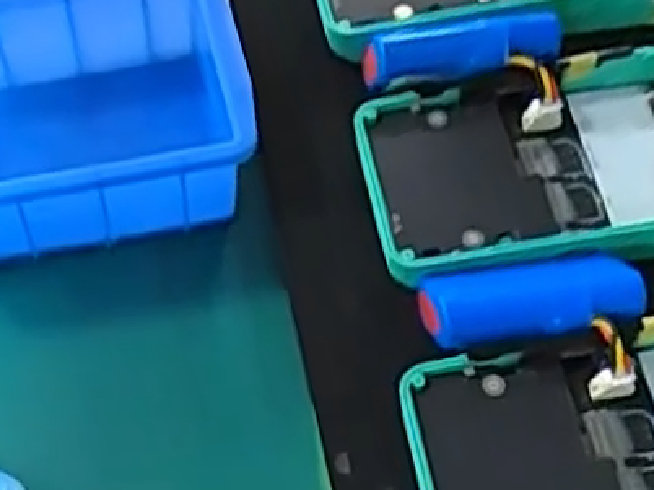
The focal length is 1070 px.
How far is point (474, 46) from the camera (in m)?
0.38
